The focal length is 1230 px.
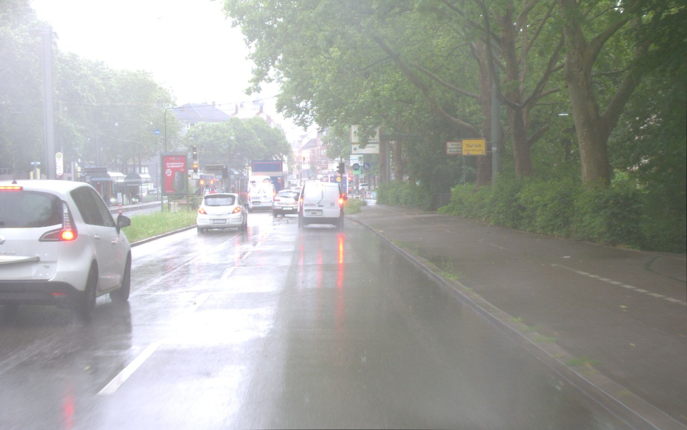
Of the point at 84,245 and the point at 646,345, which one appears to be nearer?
the point at 646,345

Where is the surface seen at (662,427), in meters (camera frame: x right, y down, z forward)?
(1.99, 1.33, 7.58)

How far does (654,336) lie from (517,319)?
2.47m

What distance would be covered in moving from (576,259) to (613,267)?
2.41m

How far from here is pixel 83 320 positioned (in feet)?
44.3

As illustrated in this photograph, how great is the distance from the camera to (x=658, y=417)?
7.90m

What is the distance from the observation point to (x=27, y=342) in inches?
521

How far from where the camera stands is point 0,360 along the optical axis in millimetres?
13183

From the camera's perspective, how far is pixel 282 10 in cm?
3991

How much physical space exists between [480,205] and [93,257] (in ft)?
129

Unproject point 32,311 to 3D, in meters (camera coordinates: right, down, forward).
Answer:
(-3.48, 1.13, 13.82)

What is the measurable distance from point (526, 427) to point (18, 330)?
6833mm

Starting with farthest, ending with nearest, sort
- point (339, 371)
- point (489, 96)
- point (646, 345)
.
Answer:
1. point (489, 96)
2. point (646, 345)
3. point (339, 371)

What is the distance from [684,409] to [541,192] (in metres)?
28.5

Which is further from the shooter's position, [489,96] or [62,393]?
[489,96]

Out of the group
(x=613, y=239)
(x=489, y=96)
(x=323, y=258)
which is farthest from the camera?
(x=489, y=96)

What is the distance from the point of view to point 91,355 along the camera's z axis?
13.4 metres

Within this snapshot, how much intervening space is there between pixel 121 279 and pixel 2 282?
2372 millimetres

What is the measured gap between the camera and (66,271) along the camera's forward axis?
43.6 ft

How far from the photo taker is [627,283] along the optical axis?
59.2 feet

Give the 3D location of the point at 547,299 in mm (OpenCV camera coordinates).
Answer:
(2721, 1156, 16191)

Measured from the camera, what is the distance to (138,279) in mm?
16489

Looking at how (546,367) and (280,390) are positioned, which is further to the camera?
(546,367)
